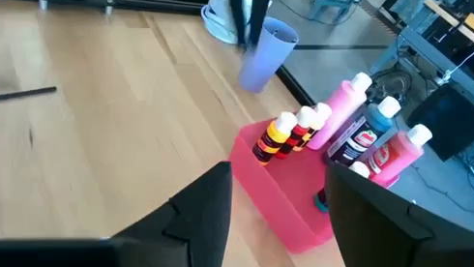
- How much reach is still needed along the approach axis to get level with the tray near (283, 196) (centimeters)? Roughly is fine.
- 24 centimeters
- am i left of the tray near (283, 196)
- yes
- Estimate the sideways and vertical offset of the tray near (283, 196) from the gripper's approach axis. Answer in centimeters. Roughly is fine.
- 3 centimeters right, 17 centimeters down
